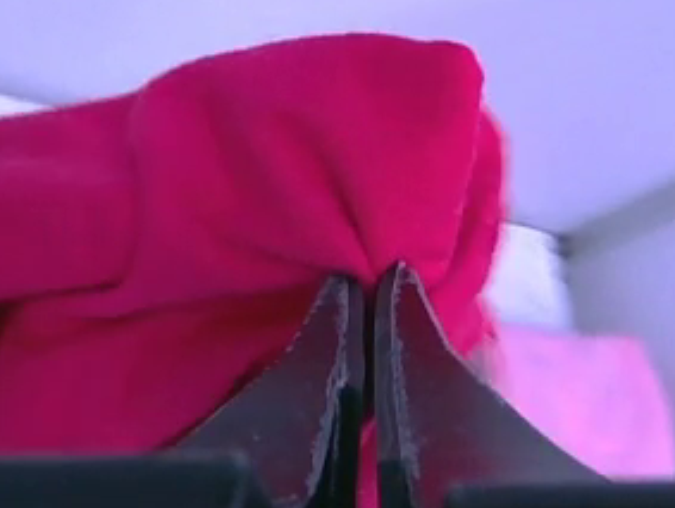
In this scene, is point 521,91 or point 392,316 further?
point 521,91

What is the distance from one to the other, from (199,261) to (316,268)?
0.070ft

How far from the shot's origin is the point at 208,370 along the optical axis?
16.3 centimetres

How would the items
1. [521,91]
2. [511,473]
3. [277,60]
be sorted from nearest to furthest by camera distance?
[511,473] → [277,60] → [521,91]

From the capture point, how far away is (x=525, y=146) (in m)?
0.89

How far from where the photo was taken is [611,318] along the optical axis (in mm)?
1023

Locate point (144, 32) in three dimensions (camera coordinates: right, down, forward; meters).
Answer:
(-0.135, -0.155, 0.650)

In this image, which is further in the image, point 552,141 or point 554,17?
point 552,141

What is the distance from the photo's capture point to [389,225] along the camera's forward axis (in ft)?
0.48

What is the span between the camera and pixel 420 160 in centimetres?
15.0

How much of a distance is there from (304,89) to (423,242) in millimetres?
32

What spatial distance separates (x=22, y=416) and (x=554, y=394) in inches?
28.61

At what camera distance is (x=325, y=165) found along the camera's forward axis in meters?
0.15

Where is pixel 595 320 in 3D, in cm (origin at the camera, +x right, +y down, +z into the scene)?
(28.8, 7.4, 104.1)

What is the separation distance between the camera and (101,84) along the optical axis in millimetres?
709

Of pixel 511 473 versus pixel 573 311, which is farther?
pixel 573 311

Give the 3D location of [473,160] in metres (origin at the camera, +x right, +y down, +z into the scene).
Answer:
(0.022, -0.015, 0.153)

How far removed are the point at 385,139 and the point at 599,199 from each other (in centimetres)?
92.4

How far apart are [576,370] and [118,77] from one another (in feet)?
1.60

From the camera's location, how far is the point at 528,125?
84.8cm

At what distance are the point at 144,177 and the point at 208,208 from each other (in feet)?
0.05

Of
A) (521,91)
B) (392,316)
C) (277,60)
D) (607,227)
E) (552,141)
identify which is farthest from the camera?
(607,227)

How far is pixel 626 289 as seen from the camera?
3.320ft
